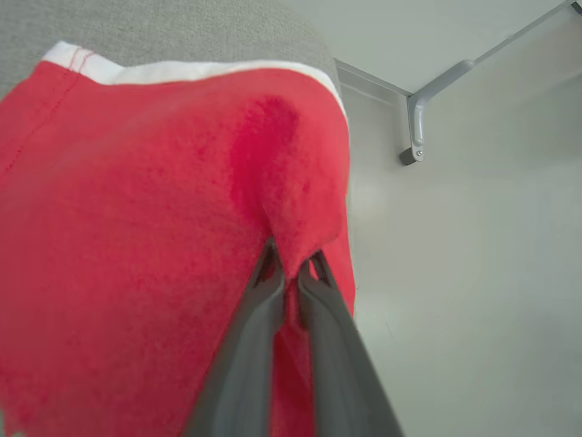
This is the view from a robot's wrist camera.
Q: I need the actual distance from the metal frame leg at pixel (x=417, y=130) to the surface at (x=438, y=77), not the on-screen one.
A: 171 mm
Q: The surface at (x=509, y=272) is how far from the camera?
A: 1098 mm
Q: For the log: distance between the surface at (x=475, y=190) and the surface at (x=507, y=222)?
A: 214 mm
Q: Give me the range from the camera to the surface at (x=507, y=222).
A: 1271 mm
Q: I want to know how far the surface at (x=475, y=190) is from the camera.
A: 1222 mm
Q: How far is the surface at (x=399, y=31) from where the picture was taken?
A: 669 mm
Q: Estimate how far from the lens the metal frame leg at pixel (x=417, y=130) is.
A: 945 mm
Q: If I'm looking through this camera, how far away is the surface at (x=438, y=77)?
A: 811 mm
